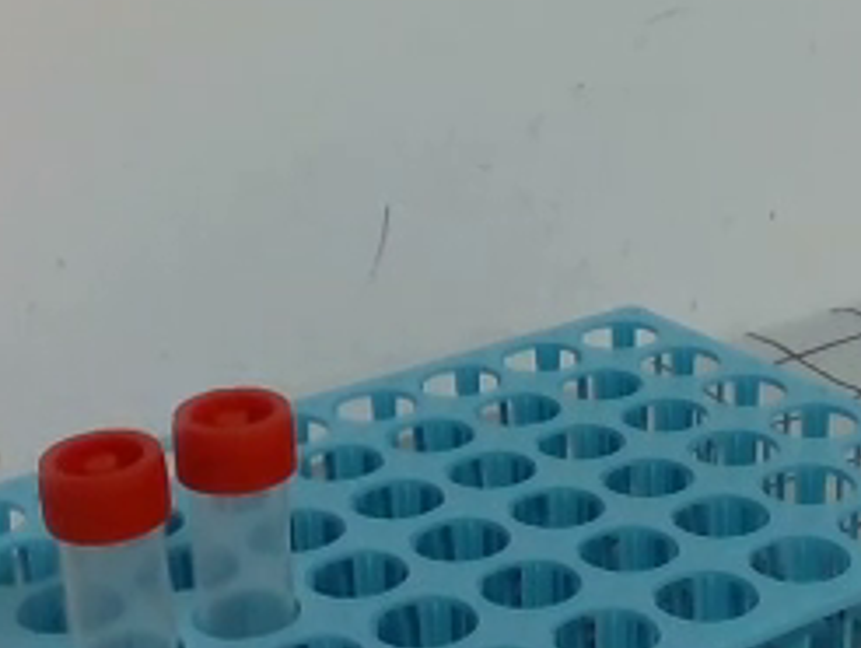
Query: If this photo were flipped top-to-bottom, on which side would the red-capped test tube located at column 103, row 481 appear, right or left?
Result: Left
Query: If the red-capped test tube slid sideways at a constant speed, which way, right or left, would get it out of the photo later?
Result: Right
